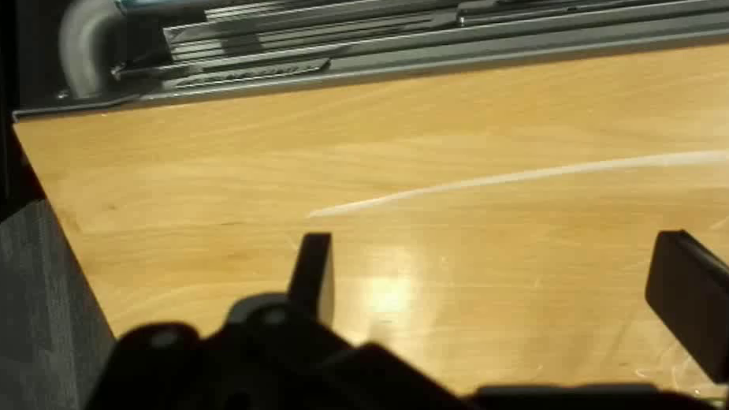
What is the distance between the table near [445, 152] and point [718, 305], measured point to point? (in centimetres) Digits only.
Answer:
18.8
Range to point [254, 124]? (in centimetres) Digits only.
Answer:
31.5
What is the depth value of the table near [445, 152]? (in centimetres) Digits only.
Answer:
30.3
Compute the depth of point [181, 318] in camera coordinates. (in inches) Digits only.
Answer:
15.4
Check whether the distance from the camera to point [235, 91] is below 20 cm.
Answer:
No
